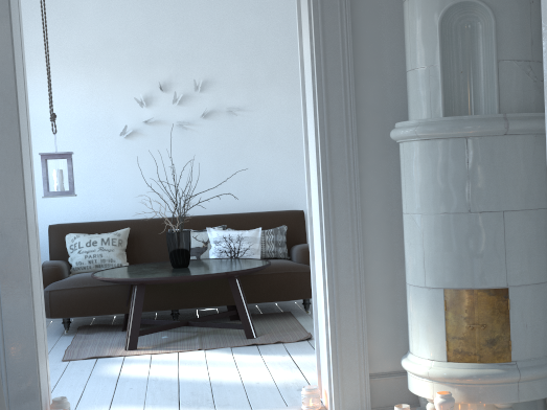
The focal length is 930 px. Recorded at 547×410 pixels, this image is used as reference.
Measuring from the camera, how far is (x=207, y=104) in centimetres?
821

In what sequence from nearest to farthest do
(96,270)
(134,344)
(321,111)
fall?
(321,111) → (134,344) → (96,270)

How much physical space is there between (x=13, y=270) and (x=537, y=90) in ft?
7.74

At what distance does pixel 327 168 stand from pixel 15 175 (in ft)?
4.44

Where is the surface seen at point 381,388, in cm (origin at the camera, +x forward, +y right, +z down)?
(435, 51, 87)

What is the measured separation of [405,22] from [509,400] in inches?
66.6

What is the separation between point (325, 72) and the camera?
424cm

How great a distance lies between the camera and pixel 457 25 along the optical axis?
391 cm

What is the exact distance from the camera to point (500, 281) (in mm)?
3757

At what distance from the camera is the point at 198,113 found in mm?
8195

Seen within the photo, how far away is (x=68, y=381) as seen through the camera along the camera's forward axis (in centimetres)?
555

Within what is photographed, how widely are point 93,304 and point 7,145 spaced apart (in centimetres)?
327

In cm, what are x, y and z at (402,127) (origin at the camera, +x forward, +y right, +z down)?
(397, 55, -34)

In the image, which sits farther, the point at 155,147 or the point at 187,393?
the point at 155,147

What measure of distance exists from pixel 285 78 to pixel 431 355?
473 centimetres

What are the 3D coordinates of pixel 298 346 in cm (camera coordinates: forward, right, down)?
(616, 17, 94)

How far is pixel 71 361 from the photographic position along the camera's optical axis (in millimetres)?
6185

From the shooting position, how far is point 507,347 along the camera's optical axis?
3.77 metres

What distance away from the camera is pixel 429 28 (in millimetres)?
3892

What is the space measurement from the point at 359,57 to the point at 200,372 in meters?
2.23

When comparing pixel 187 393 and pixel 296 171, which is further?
pixel 296 171

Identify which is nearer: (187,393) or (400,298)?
(400,298)

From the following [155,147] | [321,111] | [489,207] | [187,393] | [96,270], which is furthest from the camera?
[155,147]
